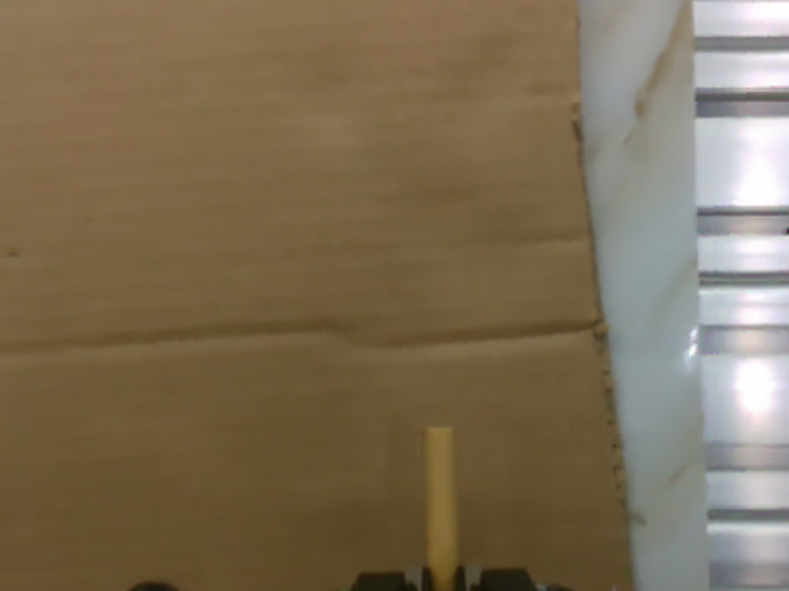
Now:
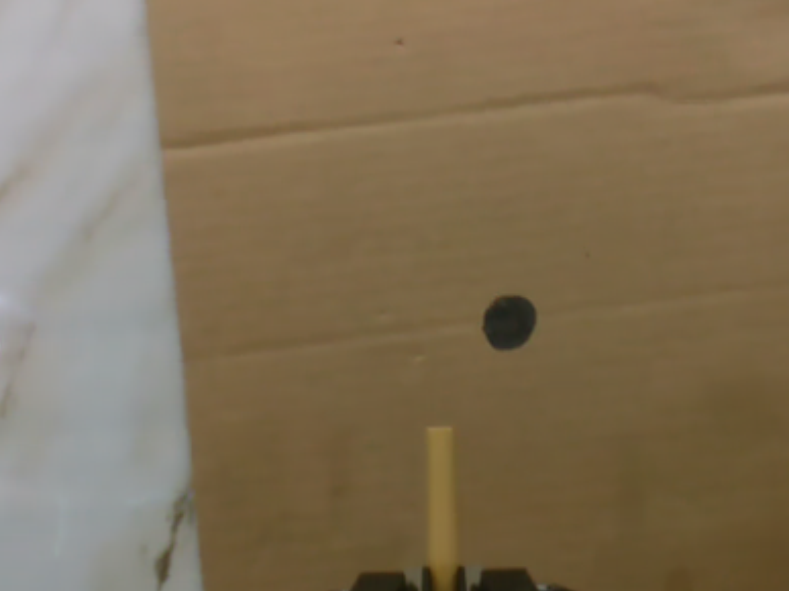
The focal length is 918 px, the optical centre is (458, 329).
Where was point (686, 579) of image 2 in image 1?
out of view
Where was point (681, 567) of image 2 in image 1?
out of view
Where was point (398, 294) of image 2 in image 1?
[7, 573]
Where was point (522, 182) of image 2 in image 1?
[170, 437]
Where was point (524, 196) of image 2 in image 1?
[171, 455]
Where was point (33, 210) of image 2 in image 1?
out of view
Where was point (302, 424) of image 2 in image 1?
out of view
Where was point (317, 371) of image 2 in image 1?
out of view
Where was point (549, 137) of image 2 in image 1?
[206, 382]
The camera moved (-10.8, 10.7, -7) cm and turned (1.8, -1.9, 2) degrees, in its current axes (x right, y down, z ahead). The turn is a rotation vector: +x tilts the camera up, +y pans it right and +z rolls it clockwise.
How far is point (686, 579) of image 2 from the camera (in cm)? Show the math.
Match in image 1: out of view, so can't triangulate
Depth by eye ≈ 35.9 cm
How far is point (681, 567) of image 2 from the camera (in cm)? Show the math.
Match in image 1: out of view, so can't triangulate
Depth by eye ≈ 35.9 cm
